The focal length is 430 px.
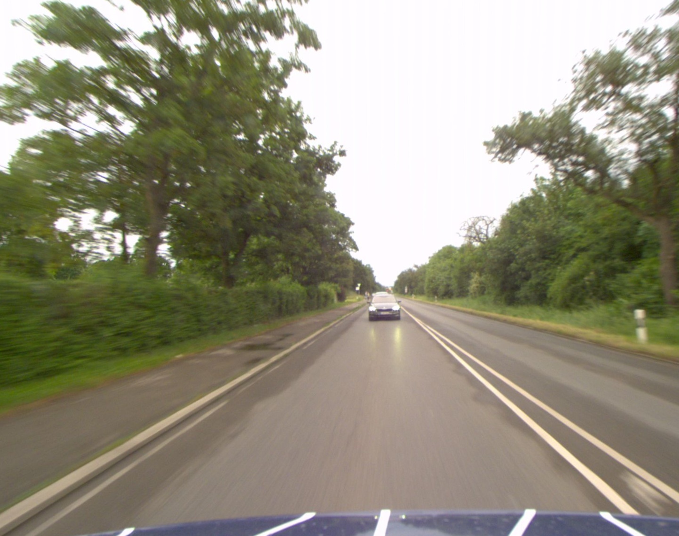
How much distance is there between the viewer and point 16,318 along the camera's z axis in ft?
26.4

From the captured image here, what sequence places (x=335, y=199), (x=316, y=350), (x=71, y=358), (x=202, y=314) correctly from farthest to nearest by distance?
(x=335, y=199), (x=202, y=314), (x=316, y=350), (x=71, y=358)

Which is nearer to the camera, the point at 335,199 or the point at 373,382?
the point at 373,382

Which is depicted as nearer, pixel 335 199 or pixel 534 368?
pixel 534 368

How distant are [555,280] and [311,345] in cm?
1733

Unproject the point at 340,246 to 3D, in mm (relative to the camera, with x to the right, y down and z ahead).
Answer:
(371, -1734, 37078)

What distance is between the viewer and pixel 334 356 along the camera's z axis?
1134cm

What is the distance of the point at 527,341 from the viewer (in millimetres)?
13596

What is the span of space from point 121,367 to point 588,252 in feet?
79.9

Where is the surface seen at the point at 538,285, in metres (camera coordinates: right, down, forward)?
(12.92, 1.12, 26.19)

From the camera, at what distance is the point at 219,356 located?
11.7 metres

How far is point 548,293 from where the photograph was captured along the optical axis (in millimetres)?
25518

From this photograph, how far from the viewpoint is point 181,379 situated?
8.59 metres

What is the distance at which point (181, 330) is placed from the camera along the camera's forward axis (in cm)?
1405

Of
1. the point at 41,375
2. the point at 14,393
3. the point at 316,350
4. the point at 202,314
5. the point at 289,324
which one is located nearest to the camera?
the point at 14,393

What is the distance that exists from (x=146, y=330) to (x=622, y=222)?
21.5 m

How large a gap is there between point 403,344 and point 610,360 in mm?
5816

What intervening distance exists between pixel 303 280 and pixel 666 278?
28.2 meters

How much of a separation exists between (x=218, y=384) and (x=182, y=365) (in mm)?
2745

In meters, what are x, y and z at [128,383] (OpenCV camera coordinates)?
(-3.85, 2.17, 8.33)

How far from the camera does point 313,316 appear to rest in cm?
2844

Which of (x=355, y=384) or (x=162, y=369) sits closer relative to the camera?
(x=355, y=384)

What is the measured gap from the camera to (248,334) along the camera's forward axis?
1634cm
